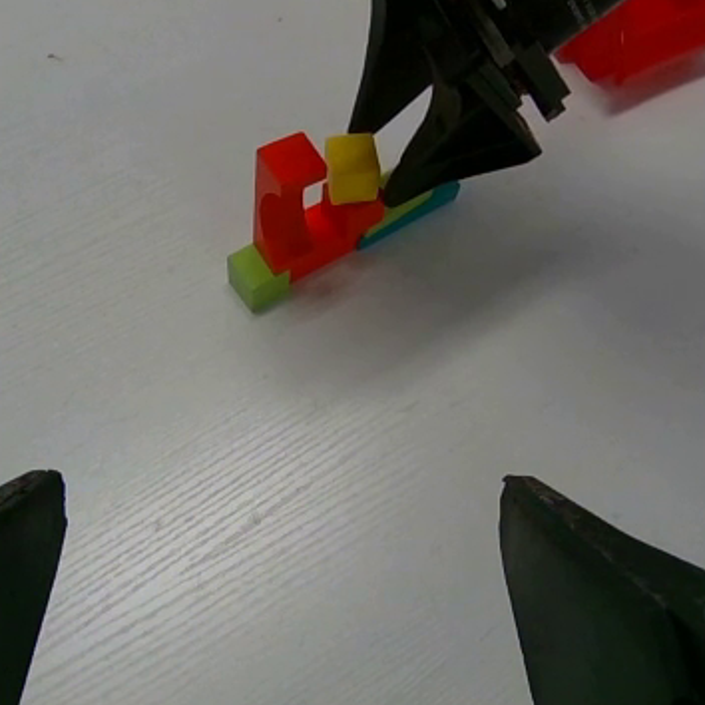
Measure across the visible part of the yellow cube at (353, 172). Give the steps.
Real span: about 3.2 cm
Opposite edges: (348, 136), (357, 201)
Span in pixels = sqrt((357 - 348)^2 + (201 - 136)^2) = 66 px
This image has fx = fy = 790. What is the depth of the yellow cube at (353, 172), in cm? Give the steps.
Distance from the camera = focal length * real span / span in pixels = 790 * 3.2 / 66 = 38.3 cm
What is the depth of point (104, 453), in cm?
39.9
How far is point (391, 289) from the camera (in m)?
0.450
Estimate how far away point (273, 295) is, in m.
0.434
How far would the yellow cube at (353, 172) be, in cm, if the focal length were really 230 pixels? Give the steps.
Distance from the camera = focal length * real span / span in pixels = 230 * 3.2 / 66 = 11.2 cm
